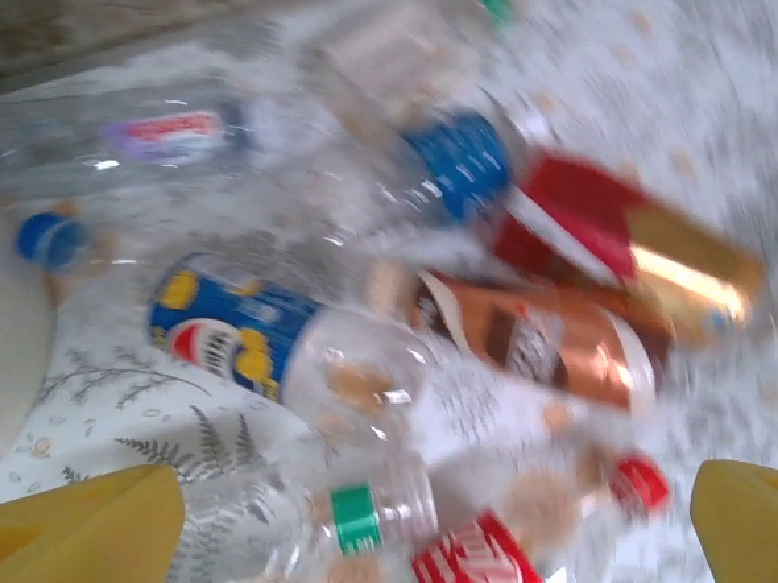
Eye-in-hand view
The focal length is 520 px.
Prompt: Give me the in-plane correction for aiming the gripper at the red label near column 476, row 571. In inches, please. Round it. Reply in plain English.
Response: To center the red label near column 476, row 571 on the tool axis, the gripper moves 1 in right and 5 in down.

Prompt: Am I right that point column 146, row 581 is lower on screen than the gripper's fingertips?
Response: Yes.

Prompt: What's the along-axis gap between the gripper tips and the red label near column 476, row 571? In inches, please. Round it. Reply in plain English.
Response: Projected onto the approach axis, the distance from the fingertips to the red label near column 476, row 571 comes to 3 in.

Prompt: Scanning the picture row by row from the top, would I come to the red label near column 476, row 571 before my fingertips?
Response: No.

